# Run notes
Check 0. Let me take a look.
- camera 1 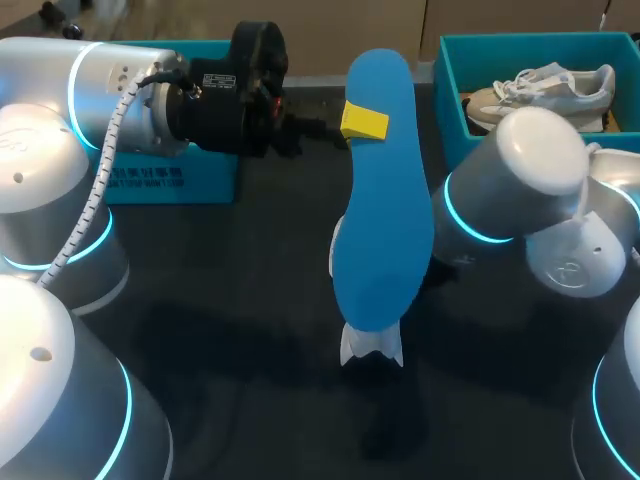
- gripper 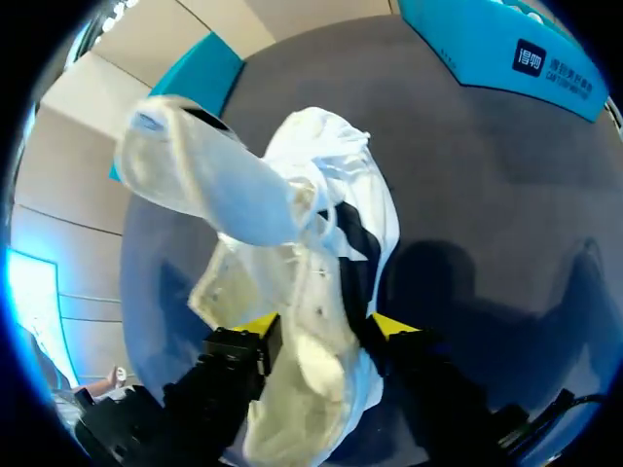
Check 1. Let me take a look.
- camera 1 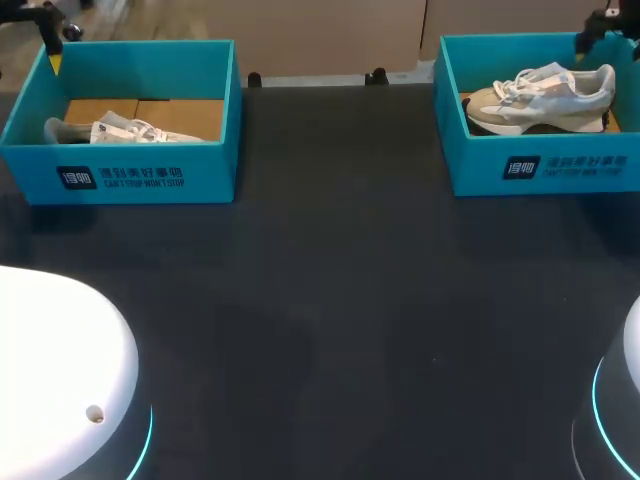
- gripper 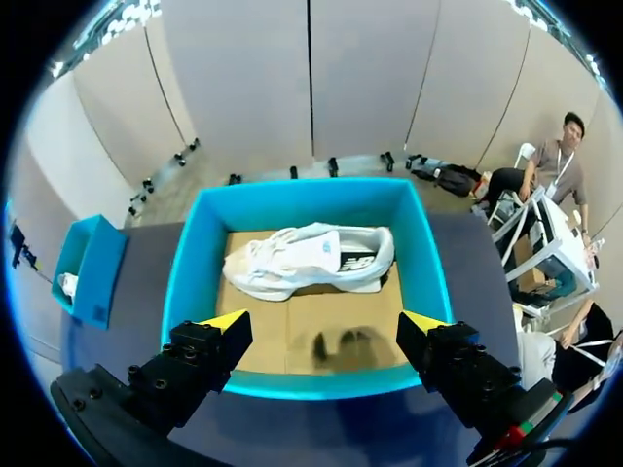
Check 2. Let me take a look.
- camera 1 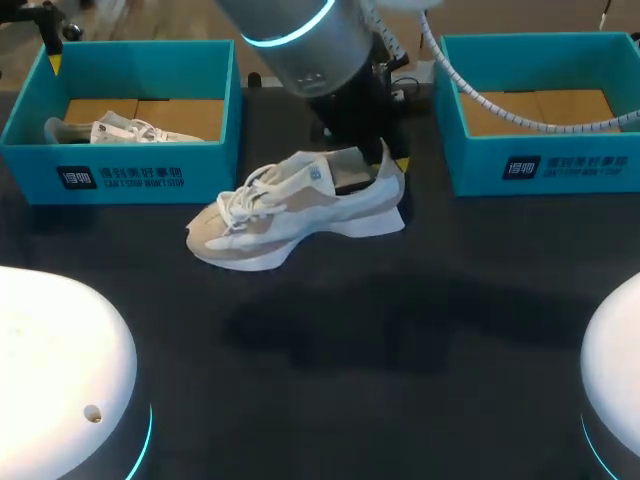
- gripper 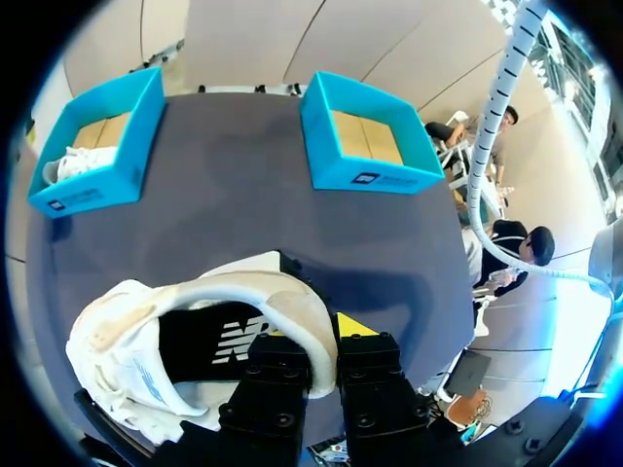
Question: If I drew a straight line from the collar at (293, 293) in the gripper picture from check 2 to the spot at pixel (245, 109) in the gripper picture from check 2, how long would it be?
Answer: 55 centimeters

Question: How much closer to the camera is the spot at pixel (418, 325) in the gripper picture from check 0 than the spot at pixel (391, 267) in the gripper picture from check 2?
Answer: 38 centimeters

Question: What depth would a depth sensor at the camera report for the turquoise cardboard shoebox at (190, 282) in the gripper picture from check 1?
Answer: 27 centimeters

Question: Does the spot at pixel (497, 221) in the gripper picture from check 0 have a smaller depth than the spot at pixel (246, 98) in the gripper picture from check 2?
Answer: Yep

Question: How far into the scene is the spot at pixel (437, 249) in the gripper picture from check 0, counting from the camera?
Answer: 15 centimeters

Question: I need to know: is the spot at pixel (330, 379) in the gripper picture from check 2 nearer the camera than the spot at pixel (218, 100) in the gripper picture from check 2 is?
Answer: Yep

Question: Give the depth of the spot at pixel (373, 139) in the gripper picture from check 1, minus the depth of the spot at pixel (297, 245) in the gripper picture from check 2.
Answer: 102 centimeters

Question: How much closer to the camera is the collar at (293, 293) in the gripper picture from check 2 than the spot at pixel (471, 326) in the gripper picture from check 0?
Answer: 3 centimeters

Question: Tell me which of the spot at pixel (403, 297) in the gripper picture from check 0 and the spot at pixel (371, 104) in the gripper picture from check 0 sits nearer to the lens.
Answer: The spot at pixel (403, 297) in the gripper picture from check 0

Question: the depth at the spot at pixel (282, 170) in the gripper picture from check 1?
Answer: 154 centimeters

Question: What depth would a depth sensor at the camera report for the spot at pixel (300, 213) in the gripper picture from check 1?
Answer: 38 centimeters

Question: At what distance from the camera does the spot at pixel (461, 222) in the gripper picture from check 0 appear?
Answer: 15 centimeters

